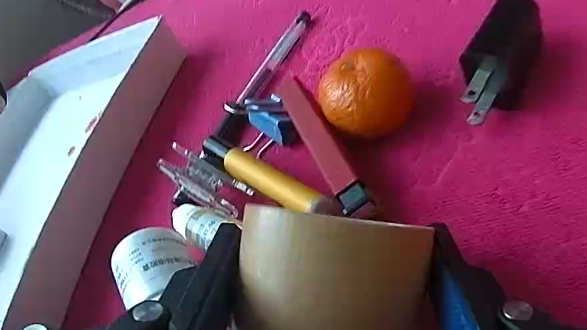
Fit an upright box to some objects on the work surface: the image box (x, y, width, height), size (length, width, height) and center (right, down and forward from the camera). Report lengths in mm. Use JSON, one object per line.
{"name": "orange fruit", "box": [317, 49, 97, 90], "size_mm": [37, 29, 29], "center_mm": [32, -25, 167]}

